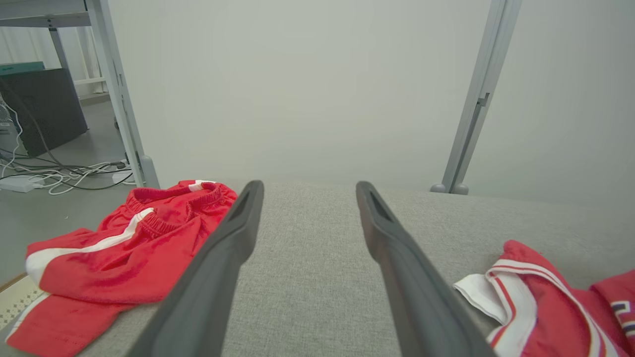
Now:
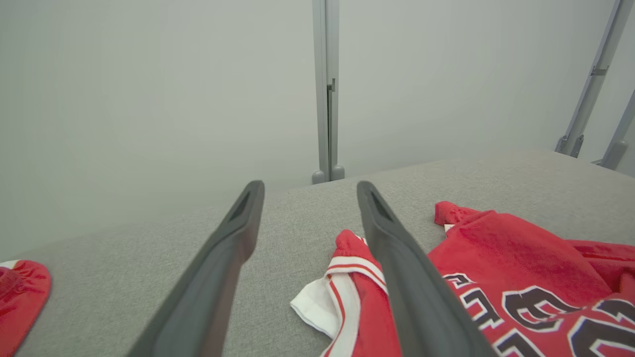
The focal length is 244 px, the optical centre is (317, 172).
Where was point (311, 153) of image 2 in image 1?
[439, 164]
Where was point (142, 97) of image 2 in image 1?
[308, 81]
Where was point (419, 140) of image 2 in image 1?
[569, 181]
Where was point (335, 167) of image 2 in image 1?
[459, 185]
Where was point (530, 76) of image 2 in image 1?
out of view
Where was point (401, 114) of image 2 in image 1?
[555, 146]
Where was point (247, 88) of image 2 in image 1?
[398, 88]
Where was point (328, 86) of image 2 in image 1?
[479, 100]
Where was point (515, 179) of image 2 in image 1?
out of view
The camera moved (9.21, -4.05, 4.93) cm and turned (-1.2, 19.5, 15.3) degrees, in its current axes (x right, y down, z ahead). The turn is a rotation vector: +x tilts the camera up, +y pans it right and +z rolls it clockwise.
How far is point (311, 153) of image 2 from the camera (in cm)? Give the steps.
Match in image 1: (439, 164)
Lens distortion: small
Corrected for the turn = (439, 164) rotated by (1.2, -19.5, -15.3) degrees = (342, 141)
Shift in x = 342 - 311 = 31 px
Pixels from centre = 342 - 317 = 25 px
Depth = (focal length · move right - pixels from centre · move ahead) / shift = (244 · 9.21 - 25 · 4.93) / 31 = (2247.24 - 123.25) / 31 = 2123.99 / 31 = 68.5 cm
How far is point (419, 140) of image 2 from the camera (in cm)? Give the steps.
Match in image 1: (569, 181)
Lens distortion: too large to triangulate
Estimated depth ≈ 79.1 cm
